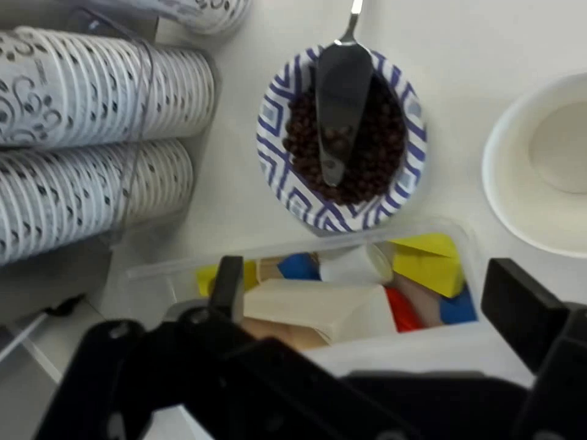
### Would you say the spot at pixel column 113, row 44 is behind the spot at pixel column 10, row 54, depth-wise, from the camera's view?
Yes

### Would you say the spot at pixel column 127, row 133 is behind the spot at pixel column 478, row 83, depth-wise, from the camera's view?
Yes

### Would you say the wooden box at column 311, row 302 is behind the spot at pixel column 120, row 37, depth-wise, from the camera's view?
No

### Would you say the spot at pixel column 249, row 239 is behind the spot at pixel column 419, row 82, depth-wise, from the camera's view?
Yes

